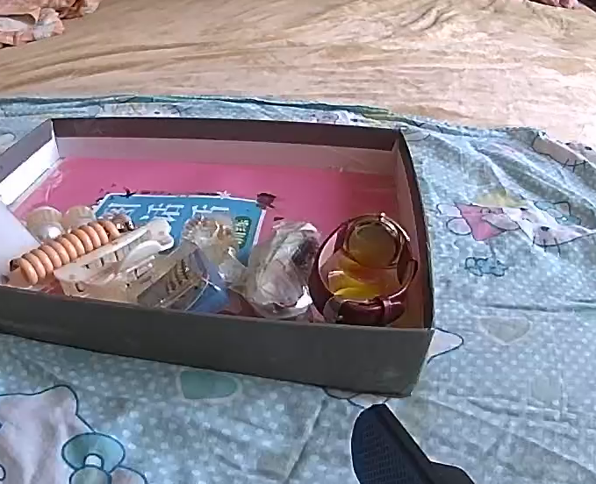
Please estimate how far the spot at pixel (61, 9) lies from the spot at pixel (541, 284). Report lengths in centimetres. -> about 118.6 cm
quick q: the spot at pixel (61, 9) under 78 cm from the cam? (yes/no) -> no
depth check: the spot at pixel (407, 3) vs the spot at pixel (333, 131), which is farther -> the spot at pixel (407, 3)
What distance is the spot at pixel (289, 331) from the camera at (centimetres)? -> about 23.0 cm
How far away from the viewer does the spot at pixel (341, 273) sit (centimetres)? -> about 29.0 cm
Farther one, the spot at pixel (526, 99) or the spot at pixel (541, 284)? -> the spot at pixel (526, 99)
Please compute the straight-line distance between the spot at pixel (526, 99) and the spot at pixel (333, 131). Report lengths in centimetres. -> about 35.4 cm
